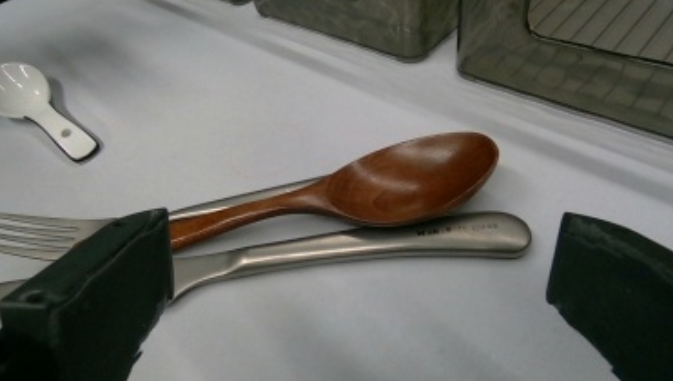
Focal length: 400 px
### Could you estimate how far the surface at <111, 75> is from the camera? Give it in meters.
0.282 m.

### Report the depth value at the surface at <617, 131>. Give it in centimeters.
16.7 cm.

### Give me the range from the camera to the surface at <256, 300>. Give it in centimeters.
14.6 cm.

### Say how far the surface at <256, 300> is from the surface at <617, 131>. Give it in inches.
6.3 in.

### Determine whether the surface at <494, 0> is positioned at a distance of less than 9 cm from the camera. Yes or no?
No.

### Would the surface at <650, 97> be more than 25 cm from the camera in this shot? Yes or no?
No.

